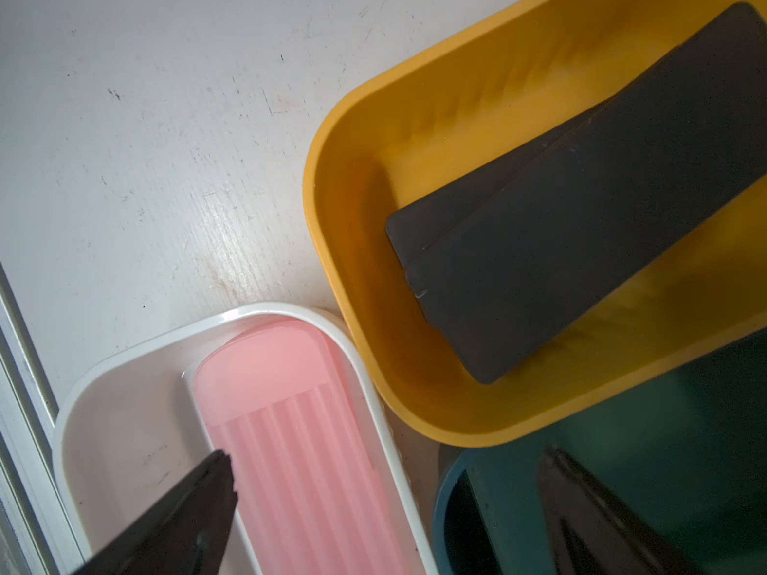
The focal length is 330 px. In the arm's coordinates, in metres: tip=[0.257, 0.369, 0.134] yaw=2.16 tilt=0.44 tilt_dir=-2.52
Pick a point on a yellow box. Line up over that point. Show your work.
Yellow box: pixel (511, 77)
Going straight down, the gripper lands at: (387, 396)
Offset right in the picture: about 0.070 m
Offset up in the picture: about 0.159 m
Picture right, in the arm's axes = (cos(yaw), sin(yaw)) = (cos(2.16), sin(2.16)) = (-0.556, 0.831)
Picture up, in the arm's axes = (-sin(yaw), cos(yaw)) = (-0.831, -0.556)
Move = offset right * picture right + offset up * picture up = 0.070 * (-0.556, 0.831) + 0.159 * (-0.831, -0.556) = (-0.171, -0.030) m
New position = tip + move = (0.257, 0.369) + (-0.171, -0.030) = (0.086, 0.339) m
Length of the move = sqrt((-0.171)^2 + (-0.030)^2) = 0.174 m
Lined up already (within 0.02 m)? 0.174 >= 0.02, so no
